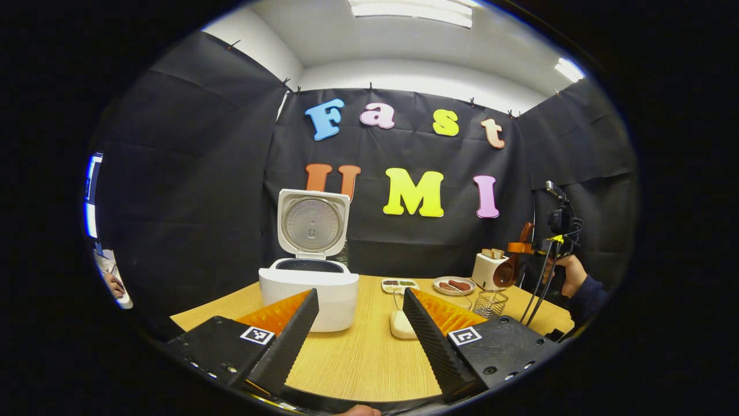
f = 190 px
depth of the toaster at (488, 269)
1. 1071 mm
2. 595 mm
2. 595 mm
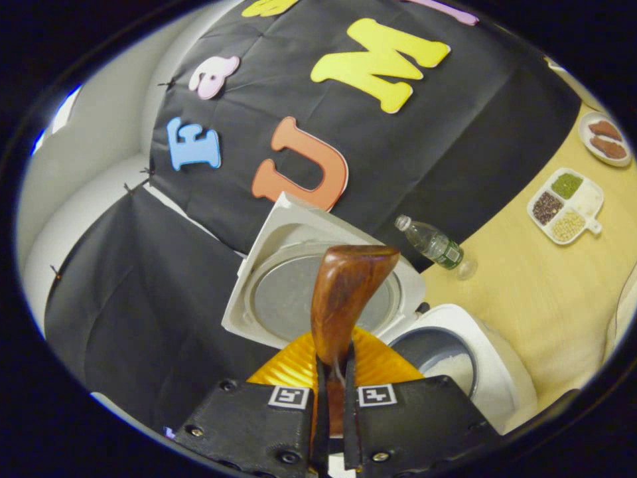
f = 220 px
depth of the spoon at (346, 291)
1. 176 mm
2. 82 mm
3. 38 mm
2. 82 mm
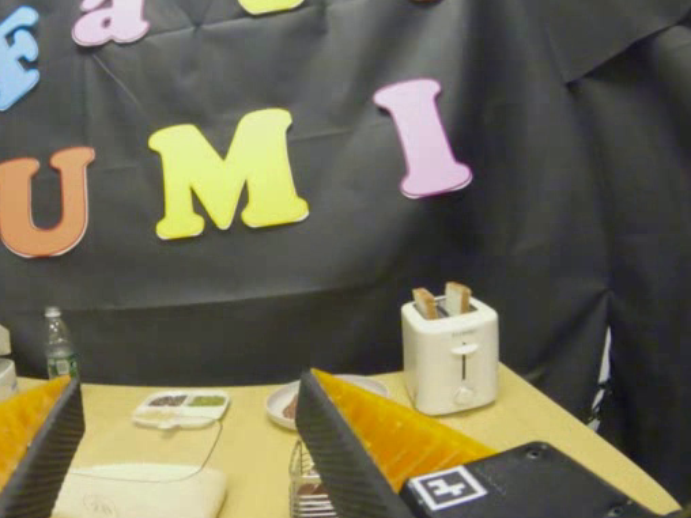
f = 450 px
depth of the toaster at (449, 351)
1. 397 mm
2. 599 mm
2. 599 mm
